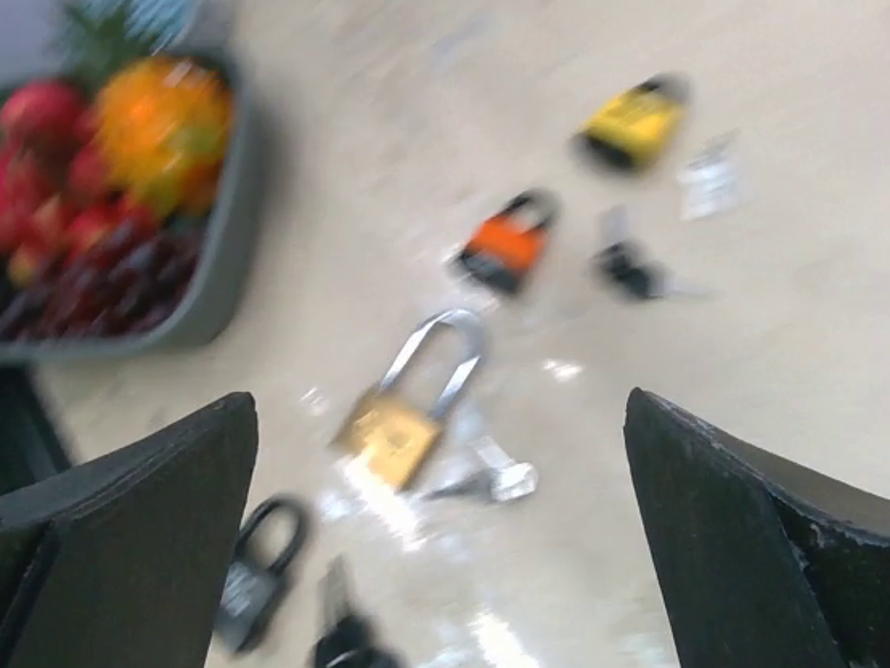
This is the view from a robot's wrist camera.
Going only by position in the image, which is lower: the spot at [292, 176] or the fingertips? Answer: The fingertips
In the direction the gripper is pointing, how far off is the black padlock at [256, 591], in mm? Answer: 42 millimeters
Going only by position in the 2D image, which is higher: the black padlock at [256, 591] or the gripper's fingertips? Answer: The gripper's fingertips
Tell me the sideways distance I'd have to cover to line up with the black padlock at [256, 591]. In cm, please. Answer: Left: 11.5 centimeters
